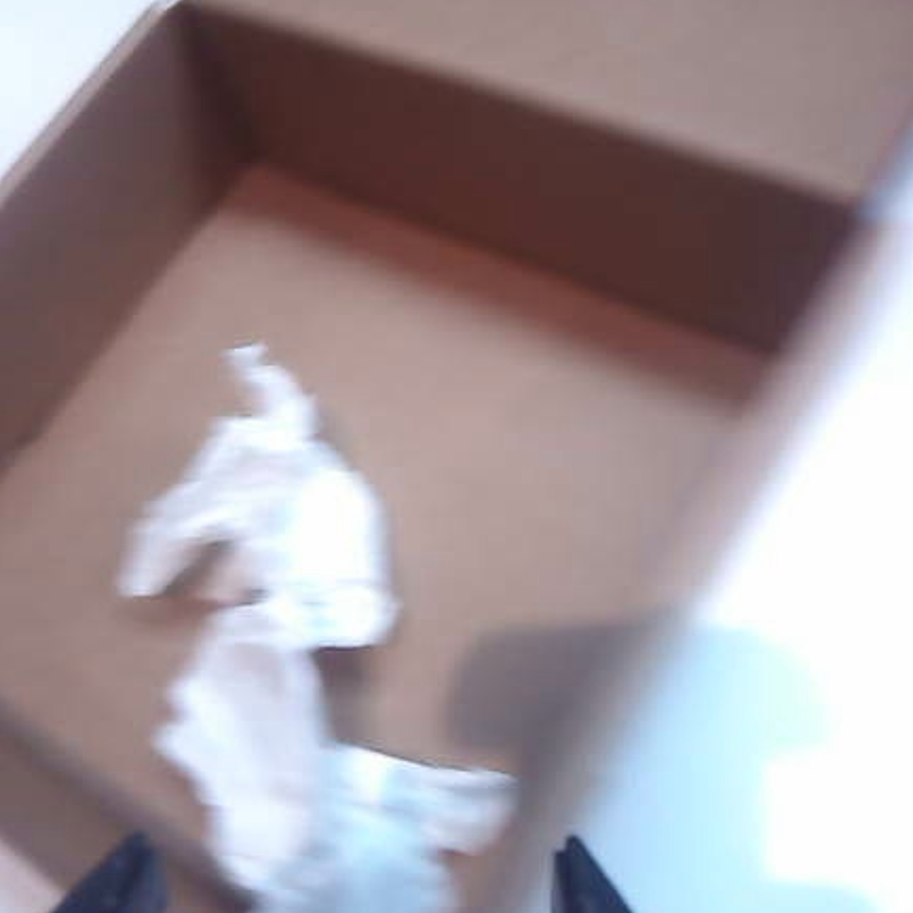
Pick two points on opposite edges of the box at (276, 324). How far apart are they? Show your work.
Real size ≈ 20.1 cm
Endpoints: (6, 176), (707, 560)
Size in the image = sqrt((707 - 6)^2 + (560 - 176)^2) = 799 px
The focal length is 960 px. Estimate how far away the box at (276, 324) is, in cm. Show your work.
Distance = focal length * real size / size in the image = 960 * 20.1 / 799 = 24.2 cm
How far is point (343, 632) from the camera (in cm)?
21.8
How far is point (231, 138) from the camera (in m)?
0.300
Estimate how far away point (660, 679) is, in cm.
22.1
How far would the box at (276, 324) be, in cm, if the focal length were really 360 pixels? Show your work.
Distance = focal length * real size / size in the image = 360 * 20.1 / 799 = 9.1 cm
